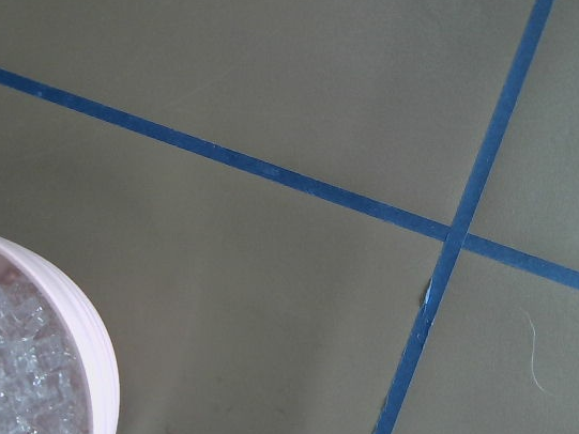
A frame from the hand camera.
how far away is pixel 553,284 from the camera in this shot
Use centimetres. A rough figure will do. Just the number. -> 30
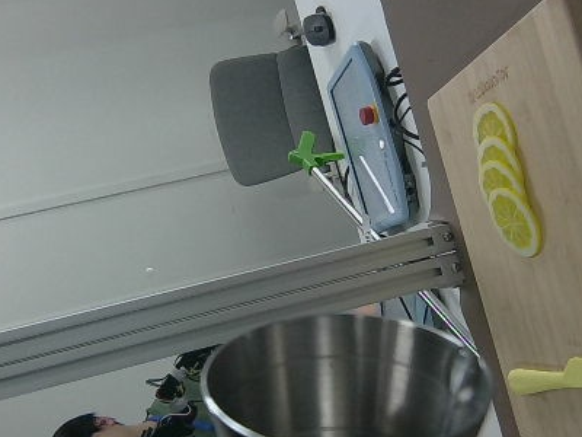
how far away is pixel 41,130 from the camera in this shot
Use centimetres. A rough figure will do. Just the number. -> 257
